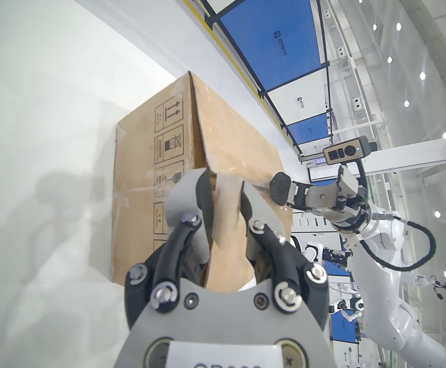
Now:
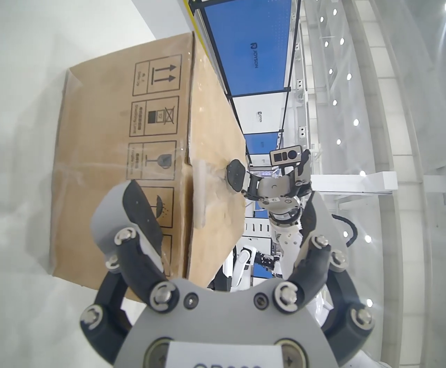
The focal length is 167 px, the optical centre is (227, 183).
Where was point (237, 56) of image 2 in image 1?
[262, 50]
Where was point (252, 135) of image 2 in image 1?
[297, 123]
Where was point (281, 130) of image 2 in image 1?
[329, 109]
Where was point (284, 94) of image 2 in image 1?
[323, 70]
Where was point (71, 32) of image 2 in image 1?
[111, 96]
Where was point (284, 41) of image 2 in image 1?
[308, 17]
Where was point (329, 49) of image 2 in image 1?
[365, 4]
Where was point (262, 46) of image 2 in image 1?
[286, 31]
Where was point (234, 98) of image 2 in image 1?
[269, 92]
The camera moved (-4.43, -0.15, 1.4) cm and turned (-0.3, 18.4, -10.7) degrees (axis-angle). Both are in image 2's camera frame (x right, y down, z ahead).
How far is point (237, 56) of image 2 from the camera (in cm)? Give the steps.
Match in image 1: (262, 50)
Lens distortion: too large to triangulate
Depth ≈ 224.2 cm
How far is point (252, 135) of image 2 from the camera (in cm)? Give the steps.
Match in image 1: (297, 123)
Lens distortion: small
With the camera's turn undone = (297, 123) rotated by (0.3, -18.4, 10.7) degrees = (249, 135)
Parallax in x = 249 - 252 = -3 px, too small to triangulate
Depth ≈ 421.8 cm
